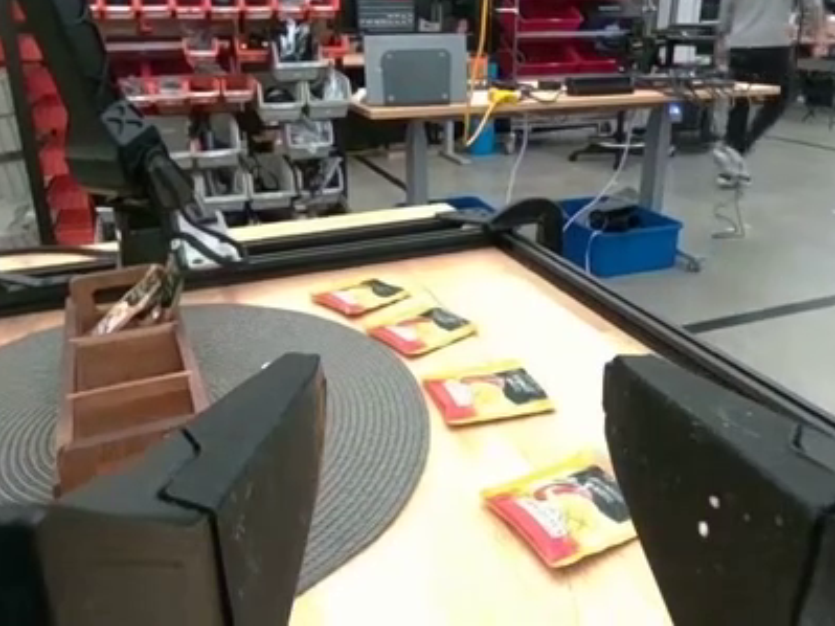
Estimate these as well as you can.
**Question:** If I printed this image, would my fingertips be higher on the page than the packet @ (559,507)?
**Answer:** yes

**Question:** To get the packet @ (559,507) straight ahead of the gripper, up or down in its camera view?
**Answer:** down

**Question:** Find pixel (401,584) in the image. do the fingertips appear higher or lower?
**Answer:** higher

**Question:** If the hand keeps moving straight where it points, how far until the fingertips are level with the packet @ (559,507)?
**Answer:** 7.5 inches

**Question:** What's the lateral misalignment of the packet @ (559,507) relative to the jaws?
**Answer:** right 2.9 inches

